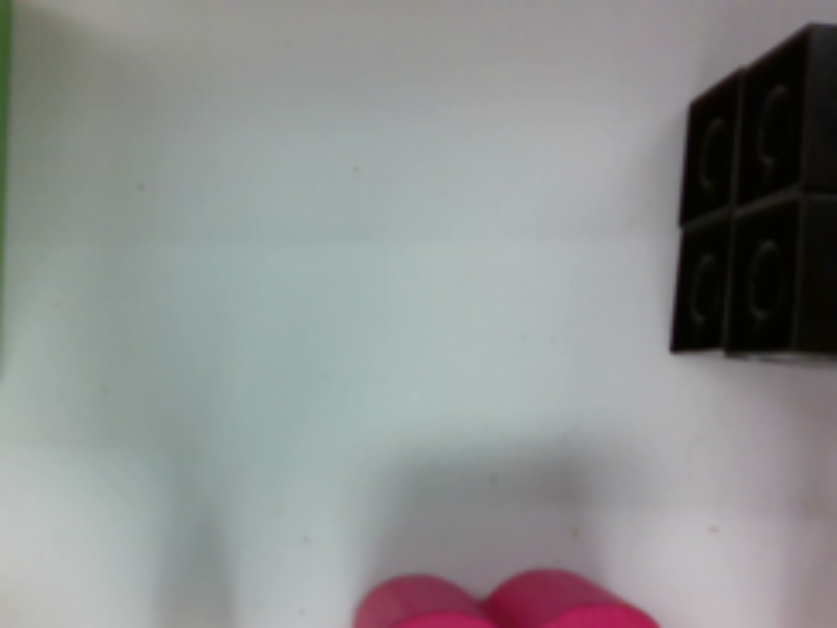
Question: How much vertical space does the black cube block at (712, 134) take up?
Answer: 1.5 centimetres

